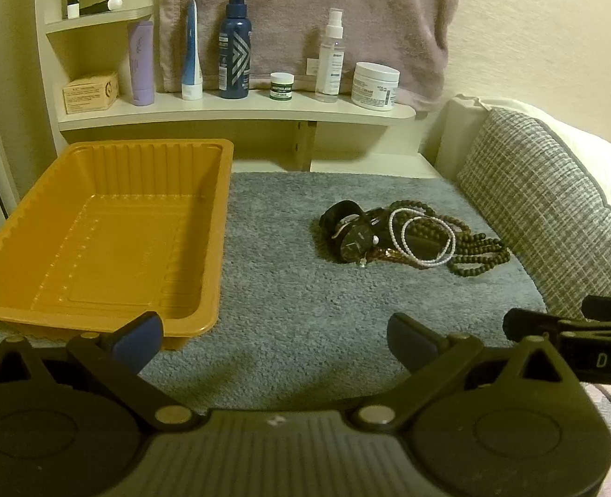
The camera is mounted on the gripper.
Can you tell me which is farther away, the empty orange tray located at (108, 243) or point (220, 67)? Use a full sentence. Depth comparison of the empty orange tray located at (108, 243) and point (220, 67): the farther is point (220, 67).
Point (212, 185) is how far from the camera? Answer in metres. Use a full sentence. The camera sees point (212, 185) at a depth of 0.385 metres.
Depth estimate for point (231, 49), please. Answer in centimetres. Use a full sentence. The camera sees point (231, 49) at a depth of 37.5 centimetres.
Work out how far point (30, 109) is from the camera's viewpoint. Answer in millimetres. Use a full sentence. Along the camera's viewing axis, point (30, 109) is 390 millimetres out.
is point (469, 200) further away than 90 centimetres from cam No
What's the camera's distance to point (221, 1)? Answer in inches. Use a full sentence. The distance from the camera to point (221, 1) is 14.1 inches.
